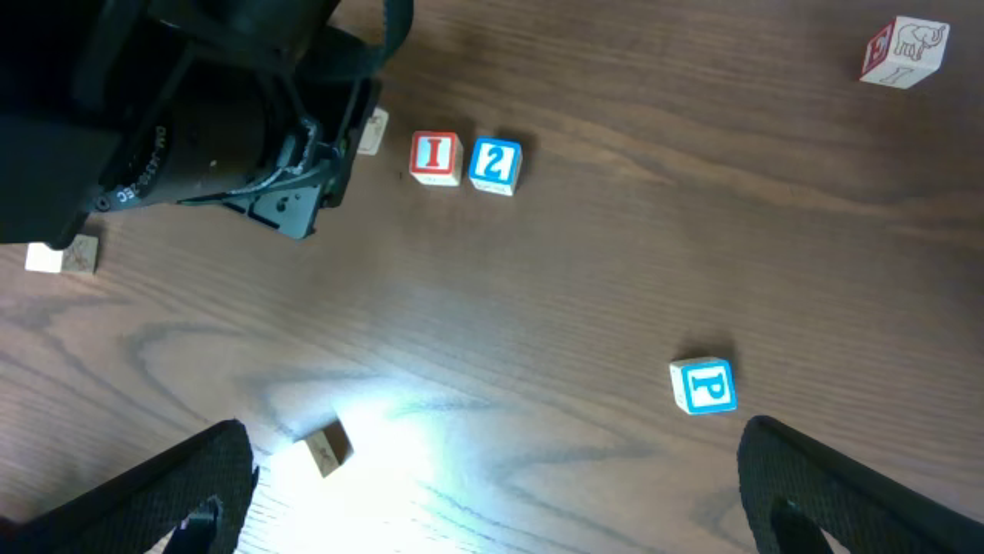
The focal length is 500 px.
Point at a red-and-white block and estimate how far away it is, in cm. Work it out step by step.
Pixel: (435, 151)
Edge pixels: (434, 185), (439, 133)
Span in the image = sqrt((439 - 434)^2 + (185 - 133)^2) = 52 px
Real span ≈ 3.5 cm
Distance = focal length * real span / span in the image = 500 * 3.5 / 52 = 33.7 cm
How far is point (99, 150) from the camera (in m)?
0.115
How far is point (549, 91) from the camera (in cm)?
36.4
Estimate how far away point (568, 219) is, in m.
0.355
